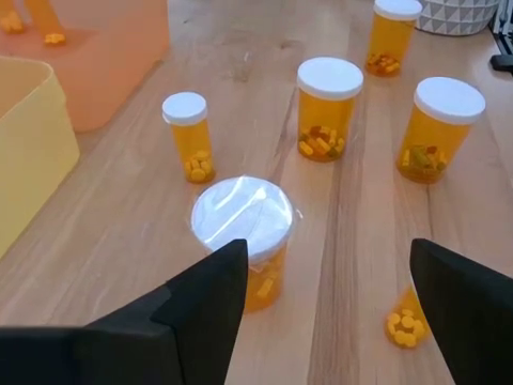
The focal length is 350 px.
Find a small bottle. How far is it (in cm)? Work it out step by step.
Pixel: (329, 76)
Endpoints: (320, 160), (332, 58)
Size in the image = sqrt((332 - 320)**2 + (160 - 58)**2) = 103 px
Physical size ~ 7.4 cm
Depth = focal length * physical size / size in the image = 350 * 7.4 / 103 = 25.1 cm
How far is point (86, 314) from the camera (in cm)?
18.4
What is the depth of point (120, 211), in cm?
22.9
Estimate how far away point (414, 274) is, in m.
0.104
